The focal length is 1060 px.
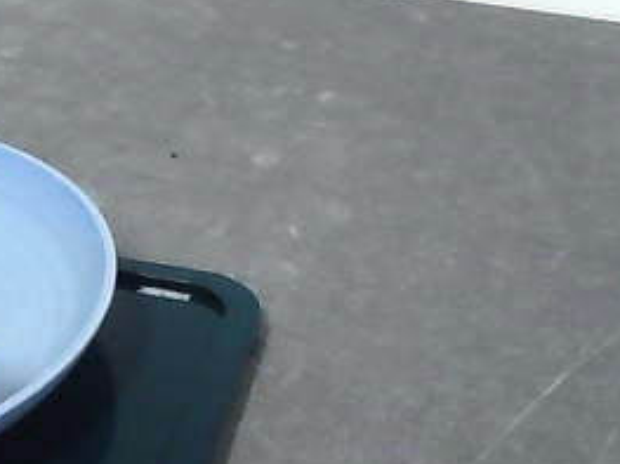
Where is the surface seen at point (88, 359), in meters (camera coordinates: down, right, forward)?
(0.041, -0.071, 0.335)

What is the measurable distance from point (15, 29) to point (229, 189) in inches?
8.15

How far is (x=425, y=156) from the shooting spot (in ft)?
1.647

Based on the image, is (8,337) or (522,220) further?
(522,220)

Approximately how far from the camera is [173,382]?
1.078ft

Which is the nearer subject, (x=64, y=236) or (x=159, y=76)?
(x=64, y=236)

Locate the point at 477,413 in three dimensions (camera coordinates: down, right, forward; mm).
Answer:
(58, 53, 339)

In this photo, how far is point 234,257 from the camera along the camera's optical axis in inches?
15.93

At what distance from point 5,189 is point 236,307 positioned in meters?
0.093

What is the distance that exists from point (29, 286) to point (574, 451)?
18.2cm

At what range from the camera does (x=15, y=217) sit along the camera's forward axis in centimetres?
36.7

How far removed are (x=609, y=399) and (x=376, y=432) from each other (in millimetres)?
83

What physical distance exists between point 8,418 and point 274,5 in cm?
44.6

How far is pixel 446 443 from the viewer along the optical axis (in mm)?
324

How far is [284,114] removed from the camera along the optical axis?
525 millimetres

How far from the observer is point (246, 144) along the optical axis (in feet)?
1.610

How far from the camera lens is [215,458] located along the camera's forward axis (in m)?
0.300

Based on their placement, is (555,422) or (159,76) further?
(159,76)

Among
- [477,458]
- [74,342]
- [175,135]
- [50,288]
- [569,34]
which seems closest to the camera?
[74,342]

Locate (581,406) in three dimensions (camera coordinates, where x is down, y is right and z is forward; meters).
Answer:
(0.057, 0.088, 0.349)

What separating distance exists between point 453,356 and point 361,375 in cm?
3.6

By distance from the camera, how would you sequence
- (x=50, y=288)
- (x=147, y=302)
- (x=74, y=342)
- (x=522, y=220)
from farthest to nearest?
1. (x=522, y=220)
2. (x=147, y=302)
3. (x=50, y=288)
4. (x=74, y=342)

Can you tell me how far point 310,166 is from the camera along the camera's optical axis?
0.478 metres
